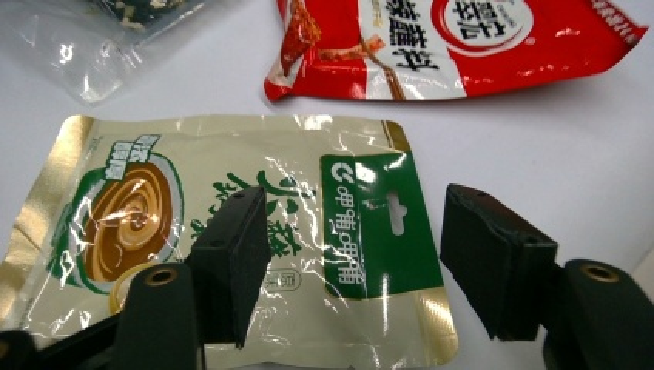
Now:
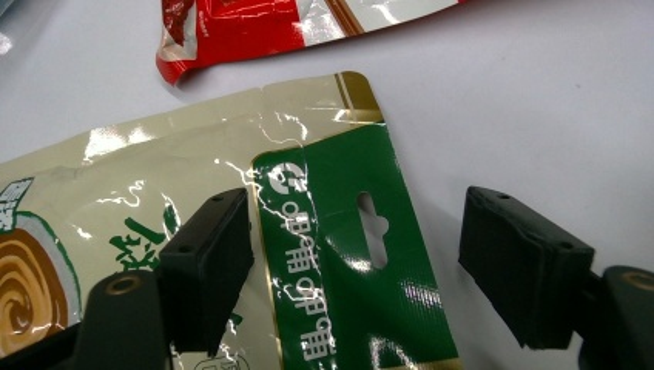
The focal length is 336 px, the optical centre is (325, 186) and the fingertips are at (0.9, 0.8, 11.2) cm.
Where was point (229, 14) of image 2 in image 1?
[323, 67]
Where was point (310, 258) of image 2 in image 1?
[351, 223]
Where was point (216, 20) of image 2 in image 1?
[314, 69]
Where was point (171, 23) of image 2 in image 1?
[283, 63]
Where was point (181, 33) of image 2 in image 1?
[288, 70]
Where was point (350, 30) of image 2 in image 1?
[397, 96]
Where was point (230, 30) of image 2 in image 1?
[320, 77]
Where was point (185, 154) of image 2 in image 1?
[275, 143]
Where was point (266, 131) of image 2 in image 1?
[331, 142]
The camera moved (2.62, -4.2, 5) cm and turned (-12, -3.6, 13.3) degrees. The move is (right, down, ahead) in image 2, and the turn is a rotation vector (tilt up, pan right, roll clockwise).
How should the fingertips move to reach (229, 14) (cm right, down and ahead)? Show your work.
Match in image 1: (323, 67)
Lens distortion: small
Corrected for the turn = (323, 67) rotated by (12, 3.6, -13.3) degrees = (306, -17)
Disparity in x = 306 - 229 = 77 px
Pixels from centre = 306 - 325 = -19 px
Depth = (focal length * move right - pixels from centre * move ahead) / disparity = (336 * 2.62 - (-19) * 5) / 77 = (880.32 - (-95)) / 77 = 975.32 / 77 = 12.7 cm
Right of the camera = (x - centre x) * depth / focal length = (229 - 325) * 12.7 / 336 = -3.6 cm
Down from the camera = (y - centre y) * depth / focal length = (14 - 186) * 12.7 / 336 = -6.5 cm
Offset = (right, down, depth) - fingertips = (-3.6, -6.5, 12.7) - (0.9, 0.8, 11.2) = (-4.5, -7.3, 1.5) cm
Would closing now pinch that exact spot? no
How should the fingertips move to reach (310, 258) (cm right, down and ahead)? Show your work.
Match in image 1: (351, 223)
Lens distortion: small
Corrected for the turn = (351, 223) rotated by (12, 3.6, -13.3) degrees = (372, 143)
Disparity in y = 143 - 258 = -115 px
Pixels from centre = 143 - 186 = -43 px
Depth = (focal length * move down - pixels from centre * move ahead) / disparity = (336 * (-4.2) - (-43) * 5) / (-115) = (-1411.2 - (-215)) / (-115) = -1196.2 / (-115) = 10.4 cm
Right of the camera = (x - centre x) * depth / focal length = (310 - 325) * 10.4 / 336 = -0.5 cm
Down from the camera = (y - centre y) * depth / focal length = (258 - 186) * 10.4 / 336 = 2.2 cm
Offset = (right, down, depth) - fingertips = (-0.5, 2.2, 10.4) - (0.9, 0.8, 11.2) = (-1.4, 1.4, -0.8) cm
Would closing now pinch that exact spot? maybe
